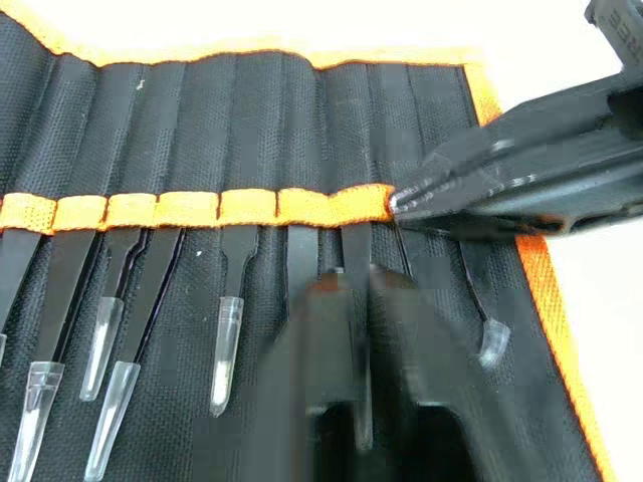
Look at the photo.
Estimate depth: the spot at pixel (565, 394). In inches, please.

roughly 3.8 in

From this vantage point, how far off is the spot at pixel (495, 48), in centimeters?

roughly 15.7 cm

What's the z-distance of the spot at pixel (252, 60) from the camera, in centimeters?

roughly 14.6 cm

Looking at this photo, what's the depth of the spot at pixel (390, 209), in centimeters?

roughly 11.1 cm

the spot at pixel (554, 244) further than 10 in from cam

no

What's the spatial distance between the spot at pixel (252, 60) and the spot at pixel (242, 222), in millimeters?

roughly 69 mm

